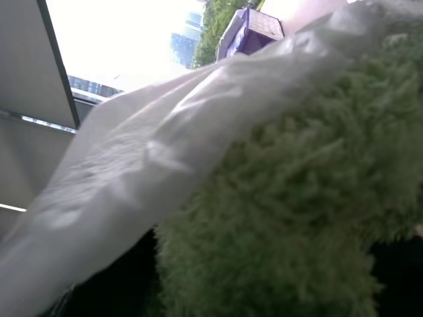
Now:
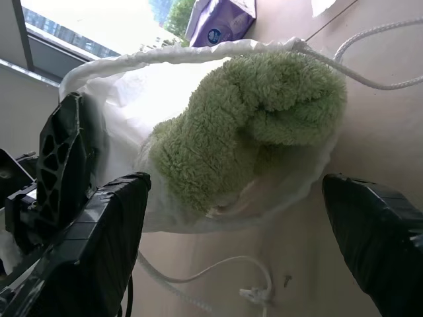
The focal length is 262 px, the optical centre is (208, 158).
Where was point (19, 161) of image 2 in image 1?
hidden
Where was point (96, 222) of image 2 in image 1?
on the gripper
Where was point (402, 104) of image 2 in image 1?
out of view
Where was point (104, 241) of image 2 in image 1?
on the gripper
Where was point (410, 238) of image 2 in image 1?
on the gripper
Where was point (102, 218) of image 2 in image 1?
on the gripper
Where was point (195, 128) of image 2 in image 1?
moved
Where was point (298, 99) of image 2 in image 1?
moved
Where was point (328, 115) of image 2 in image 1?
moved
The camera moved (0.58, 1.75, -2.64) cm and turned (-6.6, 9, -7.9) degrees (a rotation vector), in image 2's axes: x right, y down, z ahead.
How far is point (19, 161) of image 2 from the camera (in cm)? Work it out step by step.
Same point in image 1: hidden, so can't triangulate
Depth ≈ 17.3 cm
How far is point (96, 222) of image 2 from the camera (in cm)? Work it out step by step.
Same point in image 1: it moves with the camera, so can't triangulate
Depth ≈ 6.2 cm
